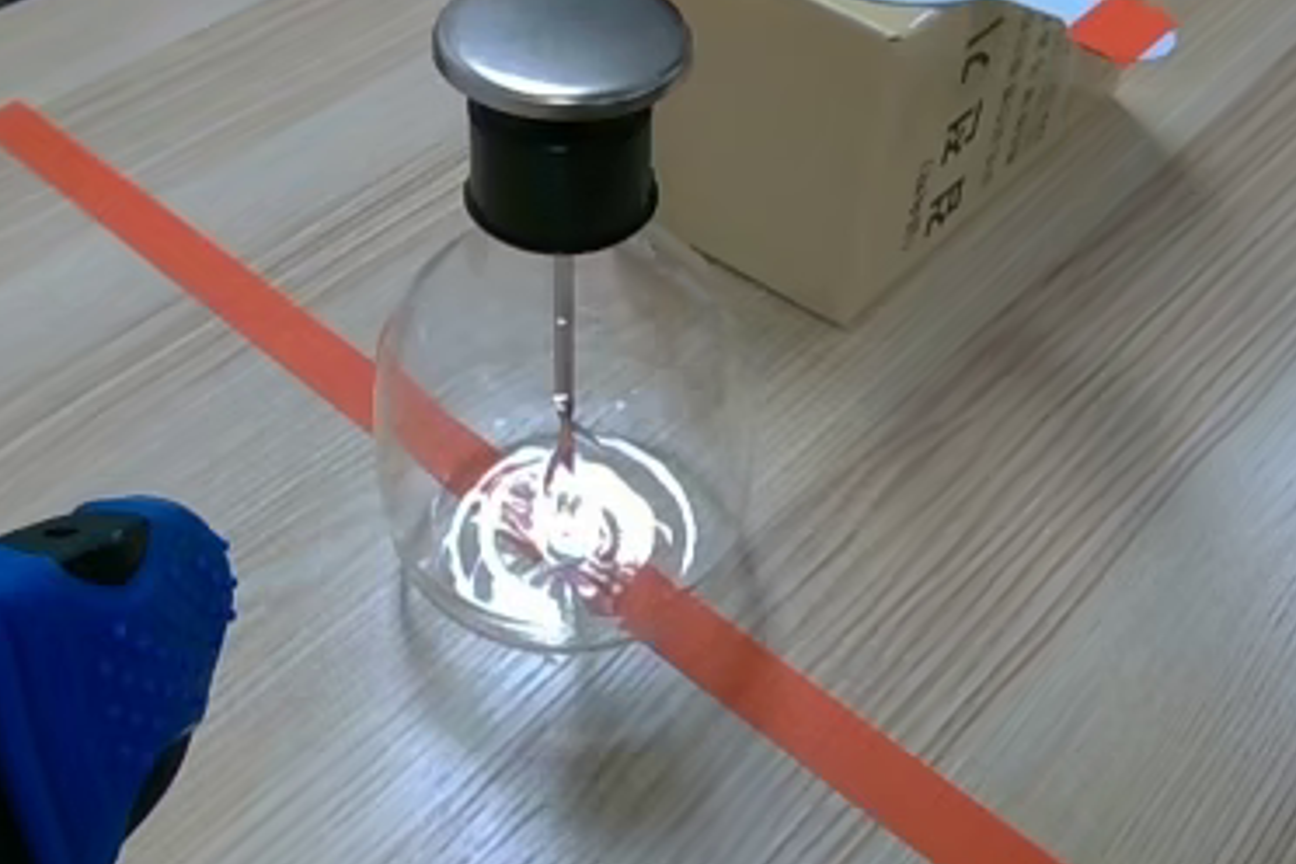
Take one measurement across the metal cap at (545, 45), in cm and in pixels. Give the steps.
Real span ~ 4.7 cm
Endpoints: (433, 45), (688, 45)
Apparent span = 688 - 433 = 255 px
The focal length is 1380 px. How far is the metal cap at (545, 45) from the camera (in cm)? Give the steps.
Depth = focal length * real span / apparent span = 1380 * 4.7 / 255 = 25.4 cm
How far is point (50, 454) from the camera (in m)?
0.389
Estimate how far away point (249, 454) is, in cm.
39.1
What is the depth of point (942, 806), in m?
0.326
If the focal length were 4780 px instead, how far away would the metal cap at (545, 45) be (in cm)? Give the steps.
Depth = focal length * real span / apparent span = 4780 * 4.7 / 255 = 88.1 cm
